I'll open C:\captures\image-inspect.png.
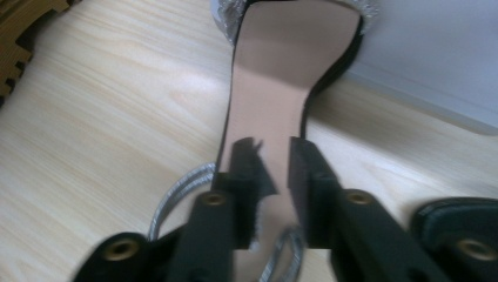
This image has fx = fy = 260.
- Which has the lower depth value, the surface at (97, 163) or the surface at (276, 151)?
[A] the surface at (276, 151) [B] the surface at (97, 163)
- A
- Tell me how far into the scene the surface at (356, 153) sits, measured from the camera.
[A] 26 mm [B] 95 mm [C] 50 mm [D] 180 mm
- D
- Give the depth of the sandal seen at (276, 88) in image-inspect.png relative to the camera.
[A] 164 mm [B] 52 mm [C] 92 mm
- A
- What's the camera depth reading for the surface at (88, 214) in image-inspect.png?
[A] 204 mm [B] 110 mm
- A
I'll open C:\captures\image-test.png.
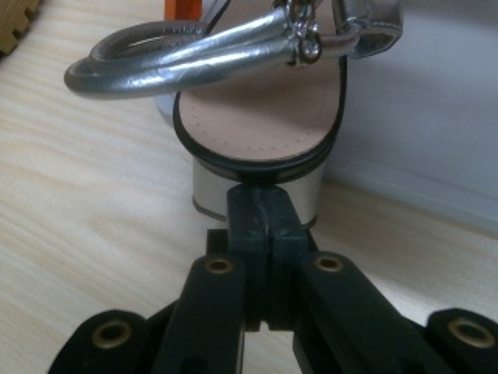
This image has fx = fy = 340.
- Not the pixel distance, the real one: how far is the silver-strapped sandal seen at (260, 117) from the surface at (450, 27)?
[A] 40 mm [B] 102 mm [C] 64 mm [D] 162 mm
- D
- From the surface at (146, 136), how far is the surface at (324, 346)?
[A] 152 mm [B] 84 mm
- A
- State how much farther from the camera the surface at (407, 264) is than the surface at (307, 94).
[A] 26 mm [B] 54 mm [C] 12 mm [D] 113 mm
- B
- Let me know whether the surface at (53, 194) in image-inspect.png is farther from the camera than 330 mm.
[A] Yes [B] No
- B
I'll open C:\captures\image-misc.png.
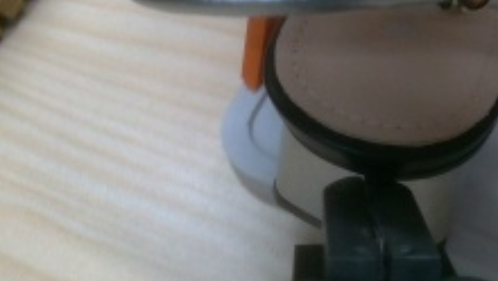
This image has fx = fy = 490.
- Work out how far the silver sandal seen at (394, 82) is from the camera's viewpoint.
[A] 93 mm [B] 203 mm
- A
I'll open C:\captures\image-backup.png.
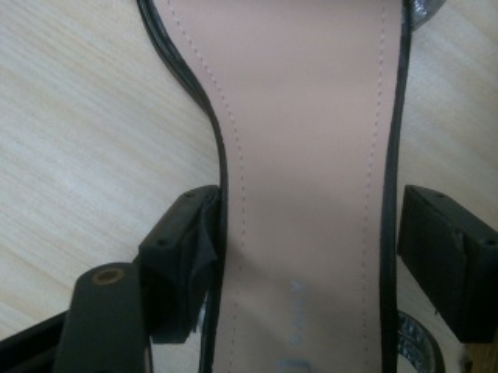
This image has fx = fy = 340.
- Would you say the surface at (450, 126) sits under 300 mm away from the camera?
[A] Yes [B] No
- A
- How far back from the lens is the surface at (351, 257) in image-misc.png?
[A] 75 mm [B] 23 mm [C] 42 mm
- A
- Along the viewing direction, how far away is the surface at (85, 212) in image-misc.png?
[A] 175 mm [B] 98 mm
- A
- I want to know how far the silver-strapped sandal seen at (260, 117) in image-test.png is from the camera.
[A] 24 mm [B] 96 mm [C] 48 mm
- B
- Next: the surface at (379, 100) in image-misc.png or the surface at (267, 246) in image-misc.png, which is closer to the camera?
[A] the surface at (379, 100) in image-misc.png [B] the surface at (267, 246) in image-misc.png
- A
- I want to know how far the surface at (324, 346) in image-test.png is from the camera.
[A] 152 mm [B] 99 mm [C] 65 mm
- C
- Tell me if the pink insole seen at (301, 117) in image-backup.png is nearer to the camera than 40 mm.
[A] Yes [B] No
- B
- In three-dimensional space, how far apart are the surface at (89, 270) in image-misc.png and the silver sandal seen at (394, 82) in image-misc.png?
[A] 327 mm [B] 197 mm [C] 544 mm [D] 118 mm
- D
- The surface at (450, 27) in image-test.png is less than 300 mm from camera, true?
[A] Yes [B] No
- A
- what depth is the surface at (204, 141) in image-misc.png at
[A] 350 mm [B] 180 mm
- B
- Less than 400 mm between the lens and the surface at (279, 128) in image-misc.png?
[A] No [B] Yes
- B
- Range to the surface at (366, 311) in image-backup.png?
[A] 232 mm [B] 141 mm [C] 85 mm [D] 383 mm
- C
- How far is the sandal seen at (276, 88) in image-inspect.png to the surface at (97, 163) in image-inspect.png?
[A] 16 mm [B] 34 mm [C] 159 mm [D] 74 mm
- C
